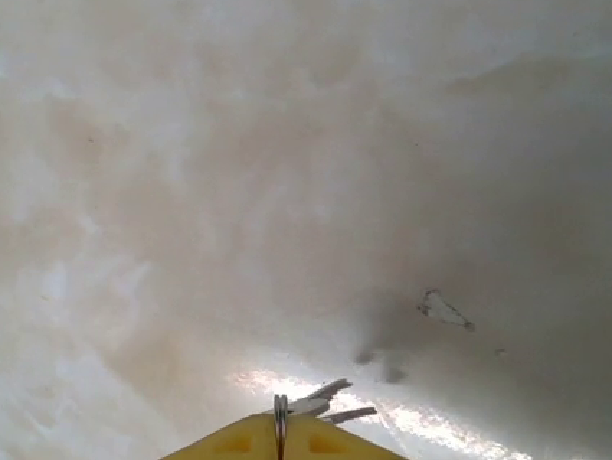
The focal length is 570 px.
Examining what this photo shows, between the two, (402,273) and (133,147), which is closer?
(402,273)

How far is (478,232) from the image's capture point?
4.44 inches

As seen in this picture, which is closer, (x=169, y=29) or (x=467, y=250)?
(x=467, y=250)

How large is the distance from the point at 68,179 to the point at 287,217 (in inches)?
2.69

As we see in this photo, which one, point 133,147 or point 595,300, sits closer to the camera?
point 595,300

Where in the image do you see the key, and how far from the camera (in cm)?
(320, 401), 13.1 cm

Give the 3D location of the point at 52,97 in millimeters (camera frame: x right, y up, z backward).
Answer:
(-71, 37, -154)

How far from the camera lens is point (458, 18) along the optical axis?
0.11m

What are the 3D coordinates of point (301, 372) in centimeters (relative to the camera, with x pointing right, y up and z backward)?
(-0.1, -3.3, -13.2)

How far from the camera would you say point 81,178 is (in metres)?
0.15

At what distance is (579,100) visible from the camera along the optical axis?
0.10 m

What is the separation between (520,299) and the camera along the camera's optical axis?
11.1cm

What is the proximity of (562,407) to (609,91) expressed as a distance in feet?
0.19

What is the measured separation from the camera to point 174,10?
5.32 inches

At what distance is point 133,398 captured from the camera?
0.15 metres

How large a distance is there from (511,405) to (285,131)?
7.4 centimetres

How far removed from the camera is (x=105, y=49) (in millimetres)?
145

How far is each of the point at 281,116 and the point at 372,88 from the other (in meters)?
0.02
